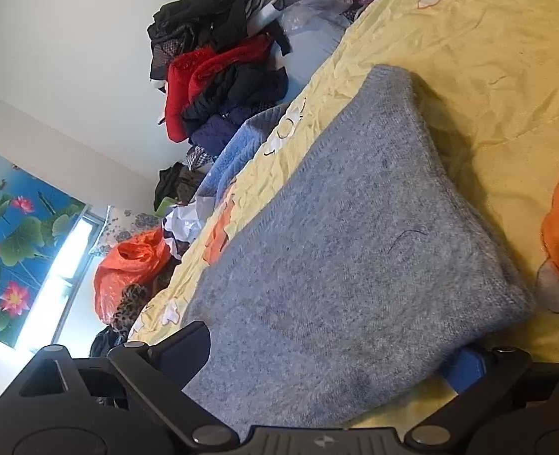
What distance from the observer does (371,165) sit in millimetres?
194

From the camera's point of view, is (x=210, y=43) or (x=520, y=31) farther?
(x=210, y=43)

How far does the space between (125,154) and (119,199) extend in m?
0.392

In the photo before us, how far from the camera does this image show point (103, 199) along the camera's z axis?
8.851ft

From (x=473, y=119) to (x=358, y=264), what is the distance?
0.340 feet

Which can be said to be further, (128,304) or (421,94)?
(128,304)

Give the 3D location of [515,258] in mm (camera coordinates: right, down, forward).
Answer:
(87, 11, 119)

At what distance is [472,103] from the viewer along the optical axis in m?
0.186

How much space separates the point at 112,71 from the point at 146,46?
351mm

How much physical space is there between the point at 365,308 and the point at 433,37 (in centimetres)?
23.7

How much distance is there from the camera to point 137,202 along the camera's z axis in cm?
285.6

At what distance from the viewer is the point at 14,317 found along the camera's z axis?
184.8cm

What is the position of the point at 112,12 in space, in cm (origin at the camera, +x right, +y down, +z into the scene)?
(-114.3, -140.7, 198.9)

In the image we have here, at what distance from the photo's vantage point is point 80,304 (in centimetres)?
216.8

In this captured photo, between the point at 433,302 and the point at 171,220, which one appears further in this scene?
the point at 171,220

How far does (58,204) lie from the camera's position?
96.22 inches

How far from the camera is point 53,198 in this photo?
244.1 centimetres

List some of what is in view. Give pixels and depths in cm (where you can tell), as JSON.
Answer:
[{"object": "yellow bedspread", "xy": [527, 28], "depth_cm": 16.1}, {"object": "grey knitted garment", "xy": [352, 244]}]
